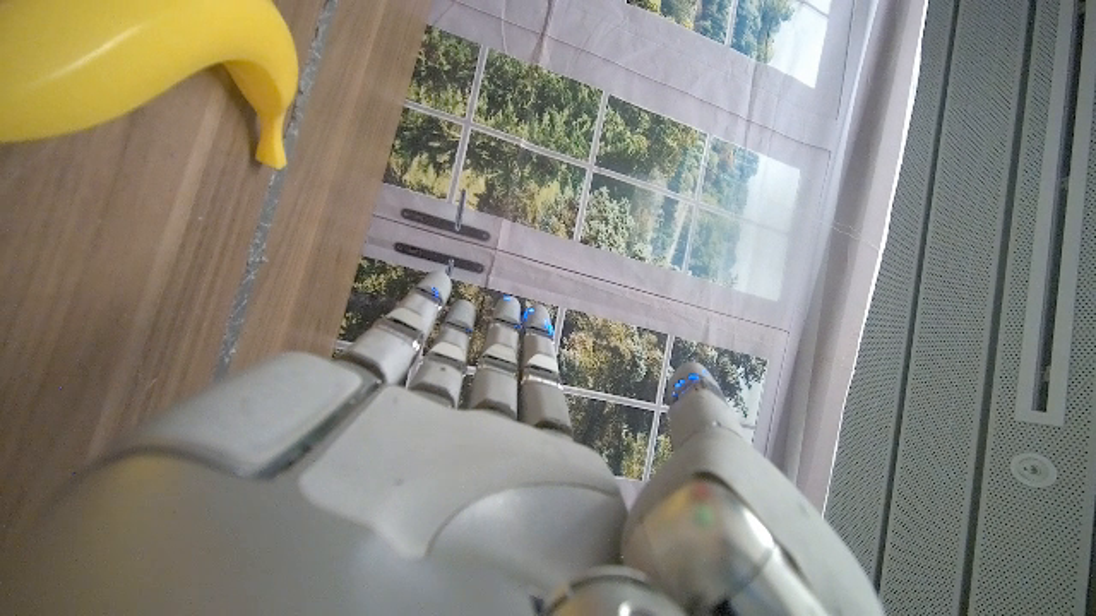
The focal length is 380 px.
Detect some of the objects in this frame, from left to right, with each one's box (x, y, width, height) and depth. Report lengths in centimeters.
printed window curtain: [341, 0, 584, 505], 66.9 cm
grey perforated metal panel: [825, 2, 129, 575], 125.5 cm
grey perforated metal panel: [880, 0, 149, 614], 109.5 cm

